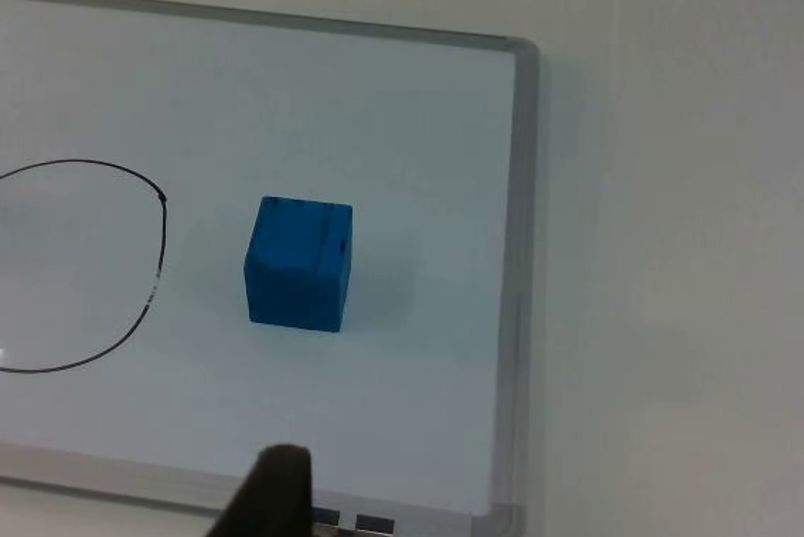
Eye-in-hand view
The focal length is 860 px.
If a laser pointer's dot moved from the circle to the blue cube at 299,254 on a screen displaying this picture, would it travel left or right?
right
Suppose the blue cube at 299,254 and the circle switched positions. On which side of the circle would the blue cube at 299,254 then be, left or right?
left
